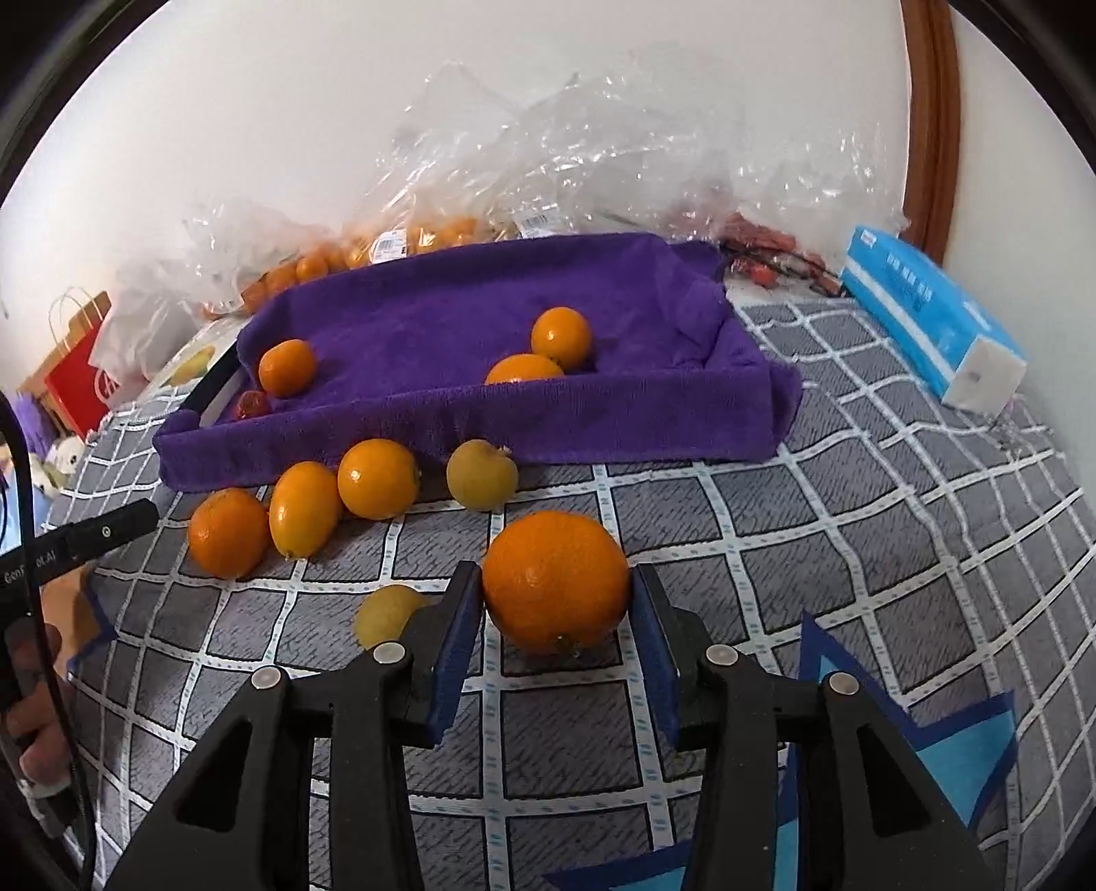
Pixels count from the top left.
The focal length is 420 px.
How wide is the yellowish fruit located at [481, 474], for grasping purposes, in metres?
0.027 metres
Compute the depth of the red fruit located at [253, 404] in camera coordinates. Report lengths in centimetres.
19.6 centimetres
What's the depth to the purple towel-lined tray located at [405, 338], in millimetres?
261 millimetres
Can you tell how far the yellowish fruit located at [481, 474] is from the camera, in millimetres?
151 millimetres
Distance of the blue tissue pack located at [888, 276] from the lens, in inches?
8.1 inches
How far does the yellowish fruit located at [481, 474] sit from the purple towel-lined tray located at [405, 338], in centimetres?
15.9 centimetres
